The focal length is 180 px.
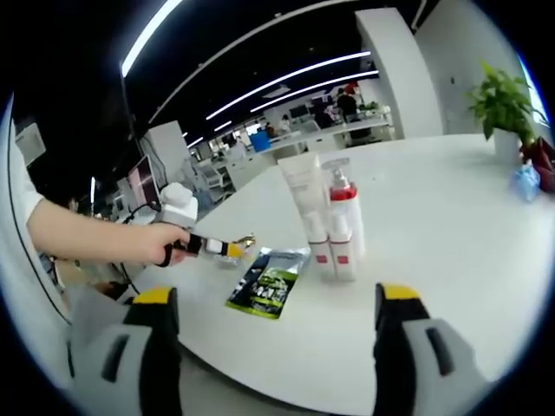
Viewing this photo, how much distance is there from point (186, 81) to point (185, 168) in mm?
2069

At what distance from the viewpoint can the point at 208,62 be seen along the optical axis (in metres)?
2.235

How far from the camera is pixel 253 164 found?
292.8 centimetres

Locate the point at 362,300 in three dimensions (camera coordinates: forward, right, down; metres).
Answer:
(0.205, 0.120, 0.129)

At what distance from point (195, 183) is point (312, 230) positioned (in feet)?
13.623

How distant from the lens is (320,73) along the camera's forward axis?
4.469 metres

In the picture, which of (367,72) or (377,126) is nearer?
(377,126)

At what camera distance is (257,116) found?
17.653 ft

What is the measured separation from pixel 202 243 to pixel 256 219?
287mm

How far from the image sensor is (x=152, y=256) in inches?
8.89

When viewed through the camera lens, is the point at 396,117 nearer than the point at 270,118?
Yes

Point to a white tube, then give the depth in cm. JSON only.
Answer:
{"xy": [303, 199], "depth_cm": 26.6}

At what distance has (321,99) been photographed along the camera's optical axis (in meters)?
4.227

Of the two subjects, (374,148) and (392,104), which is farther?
(392,104)

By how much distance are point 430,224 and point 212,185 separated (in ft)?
12.404

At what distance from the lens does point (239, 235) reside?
0.521 metres

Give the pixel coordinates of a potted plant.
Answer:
(501, 102)

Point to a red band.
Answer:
[343,194]

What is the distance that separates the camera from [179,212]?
28.0 centimetres

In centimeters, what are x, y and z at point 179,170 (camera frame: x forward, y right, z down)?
(424.4, -255.2, -96.2)
